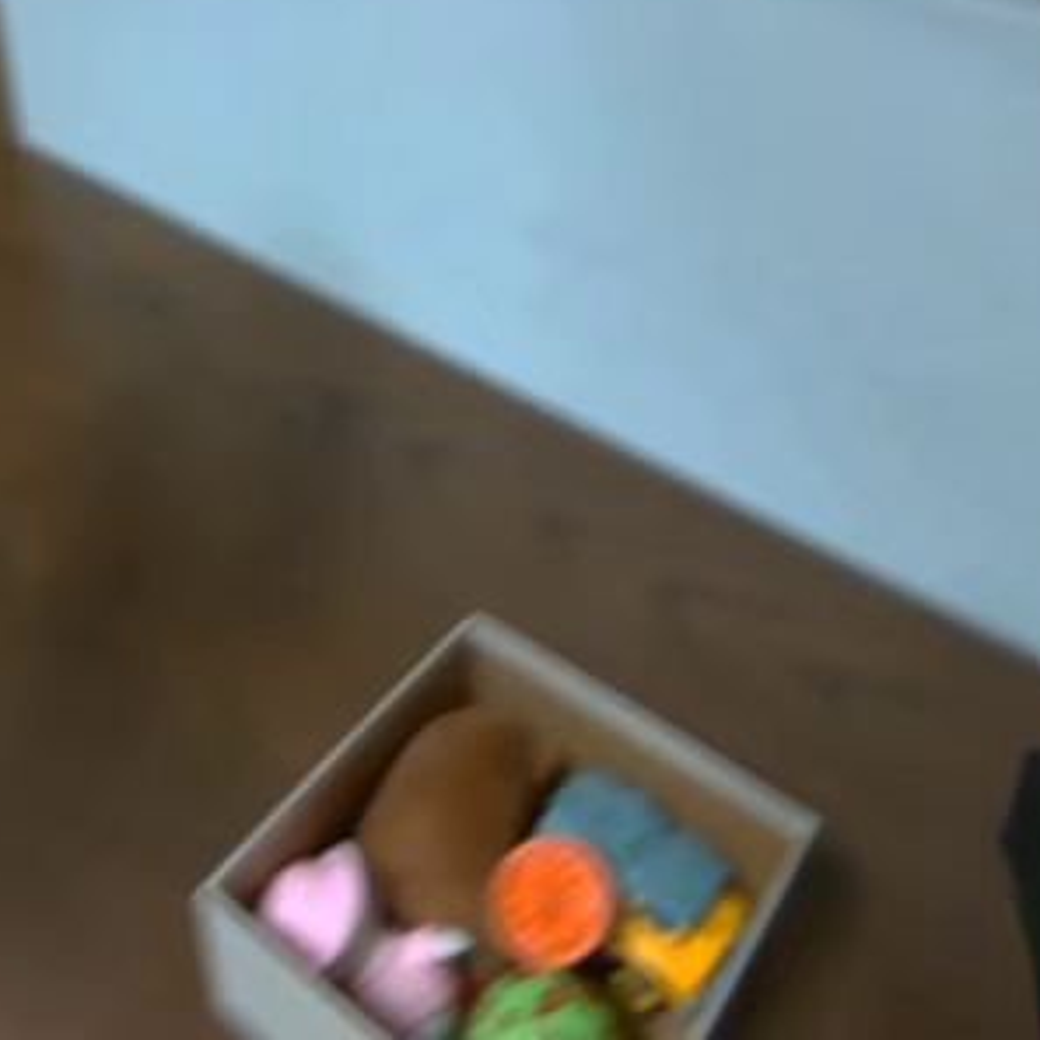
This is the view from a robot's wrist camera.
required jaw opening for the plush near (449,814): 64 millimeters
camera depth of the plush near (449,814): 504 millimeters
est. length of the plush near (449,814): 99 millimeters
